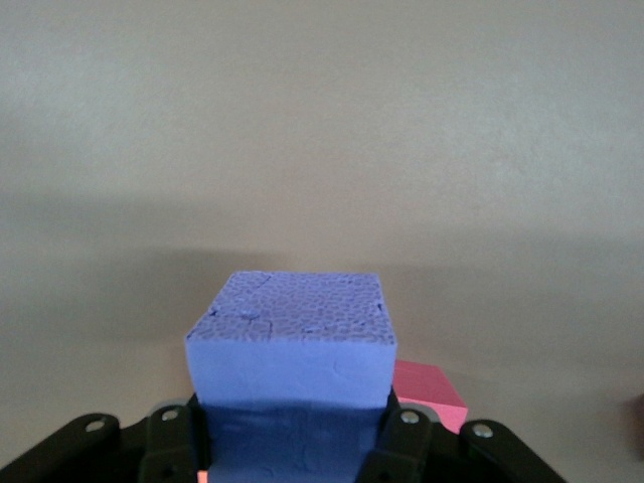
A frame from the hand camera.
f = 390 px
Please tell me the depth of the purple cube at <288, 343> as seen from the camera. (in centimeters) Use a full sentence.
Looking through the camera, the purple cube at <288, 343> is about 11.1 cm away.

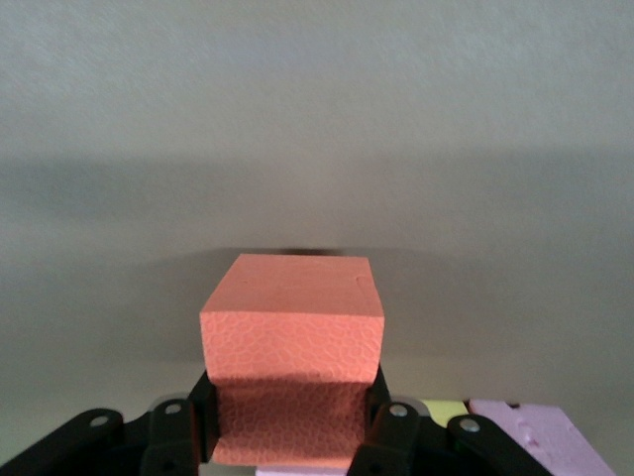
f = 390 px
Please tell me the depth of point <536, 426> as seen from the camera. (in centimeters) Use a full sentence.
Looking through the camera, point <536, 426> is about 22.5 cm away.

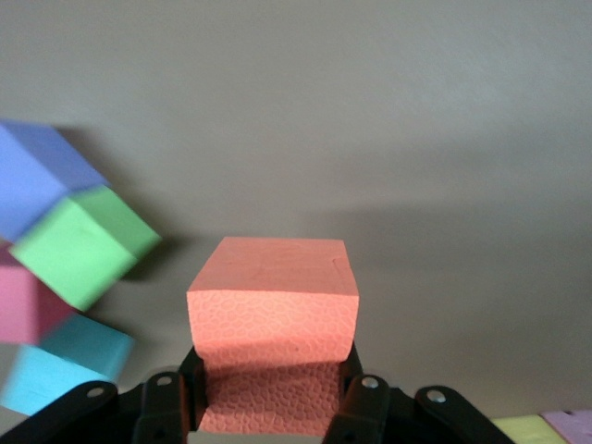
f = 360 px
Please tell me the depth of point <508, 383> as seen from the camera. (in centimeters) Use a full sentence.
Looking through the camera, point <508, 383> is about 36.9 cm away.

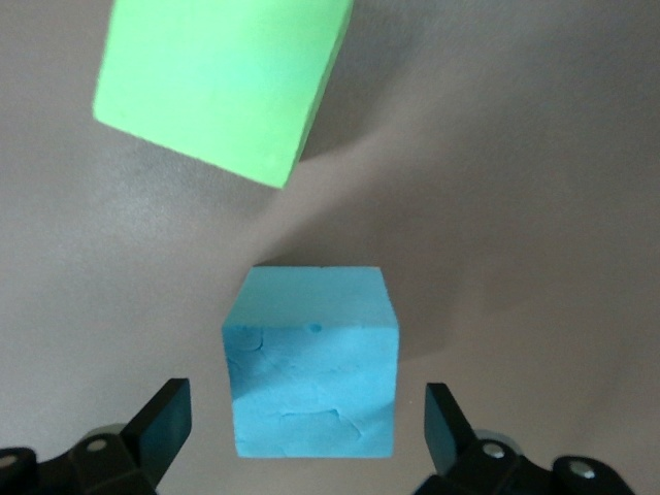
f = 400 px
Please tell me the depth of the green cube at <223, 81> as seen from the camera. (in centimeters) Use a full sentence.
Looking through the camera, the green cube at <223, 81> is about 10.9 cm away.

